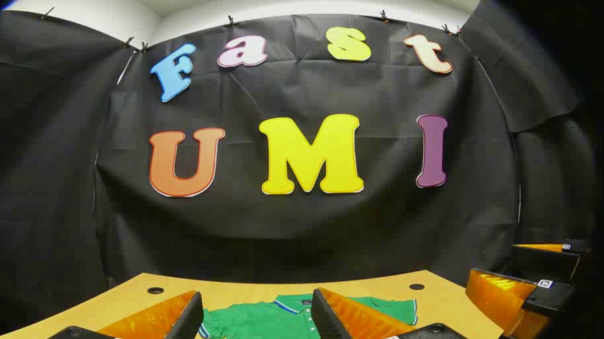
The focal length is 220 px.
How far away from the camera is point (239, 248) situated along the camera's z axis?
646 mm

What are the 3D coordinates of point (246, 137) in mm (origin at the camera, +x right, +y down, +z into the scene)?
(-195, -135, 730)

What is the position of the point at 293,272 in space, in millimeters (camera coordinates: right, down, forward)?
(-19, 406, 658)

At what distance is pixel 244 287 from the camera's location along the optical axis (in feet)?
1.78

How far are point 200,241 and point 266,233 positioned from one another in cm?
24.0

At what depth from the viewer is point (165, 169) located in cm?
64.9

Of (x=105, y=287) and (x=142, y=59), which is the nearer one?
(x=105, y=287)

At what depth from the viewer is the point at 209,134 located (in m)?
0.71

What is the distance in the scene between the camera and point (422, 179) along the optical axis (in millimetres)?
687

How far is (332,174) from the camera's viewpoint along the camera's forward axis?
69.0 centimetres

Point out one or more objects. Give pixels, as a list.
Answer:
- wooden table [436,303]

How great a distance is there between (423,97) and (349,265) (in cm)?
78.7

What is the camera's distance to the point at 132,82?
68.8cm

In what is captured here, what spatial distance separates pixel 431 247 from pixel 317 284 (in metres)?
0.50

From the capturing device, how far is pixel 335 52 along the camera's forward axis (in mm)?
751

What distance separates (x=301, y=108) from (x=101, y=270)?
43.28 inches

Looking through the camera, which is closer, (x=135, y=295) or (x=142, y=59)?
(x=135, y=295)
